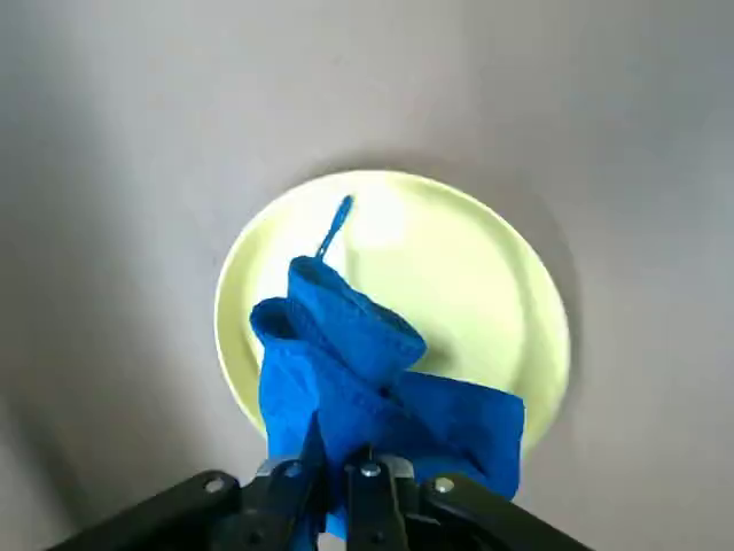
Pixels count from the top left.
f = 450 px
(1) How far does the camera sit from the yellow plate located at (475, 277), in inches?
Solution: Roughly 9.2 in
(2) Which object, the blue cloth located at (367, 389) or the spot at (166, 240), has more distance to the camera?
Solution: The spot at (166, 240)
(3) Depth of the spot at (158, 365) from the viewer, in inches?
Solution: Roughly 11.8 in
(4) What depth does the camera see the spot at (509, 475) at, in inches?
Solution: Roughly 6.5 in
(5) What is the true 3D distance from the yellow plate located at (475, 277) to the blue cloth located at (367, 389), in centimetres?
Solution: Roughly 11.9 cm
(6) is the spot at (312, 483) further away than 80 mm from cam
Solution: Yes
